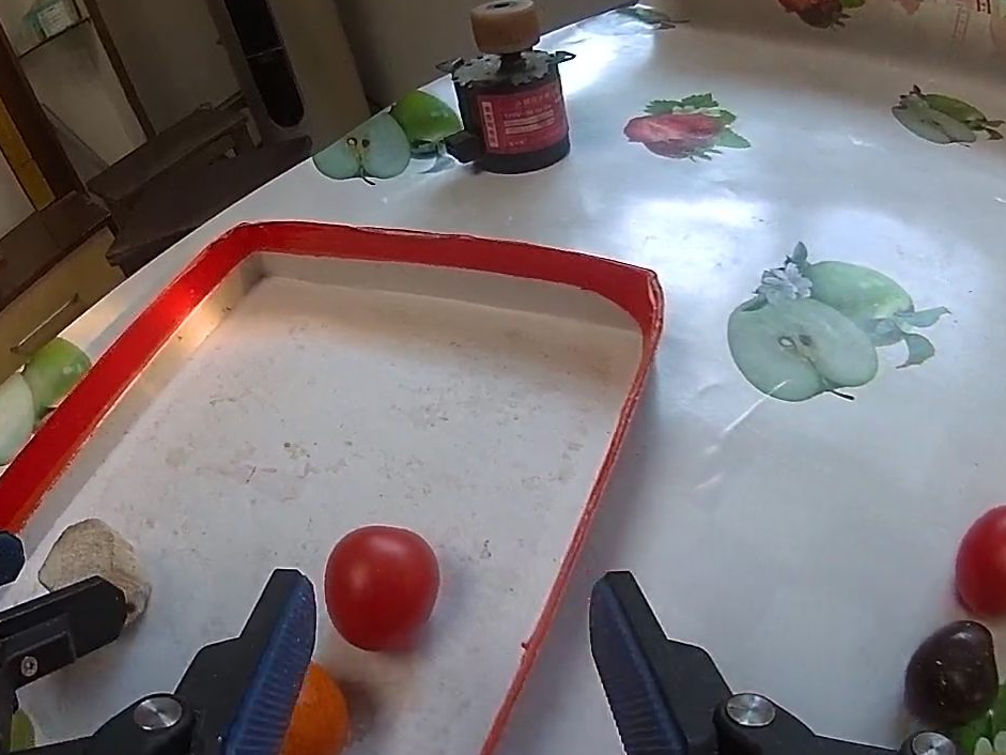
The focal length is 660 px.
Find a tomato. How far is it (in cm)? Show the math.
Pixel: (380, 574)
Opposite edges: (382, 525), (382, 649)
Size in pixels = 649 - 525 = 124 px
Physical size ≈ 3.3 cm
Depth = focal length · physical size / size in pixels = 660 · 3.3 / 124 = 17.6 cm
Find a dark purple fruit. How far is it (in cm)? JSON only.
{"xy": [950, 671], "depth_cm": 11.7}
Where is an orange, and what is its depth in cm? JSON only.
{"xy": [314, 738], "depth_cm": 14.1}
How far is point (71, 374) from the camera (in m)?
0.288
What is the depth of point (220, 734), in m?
0.073
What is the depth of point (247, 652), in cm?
9.2
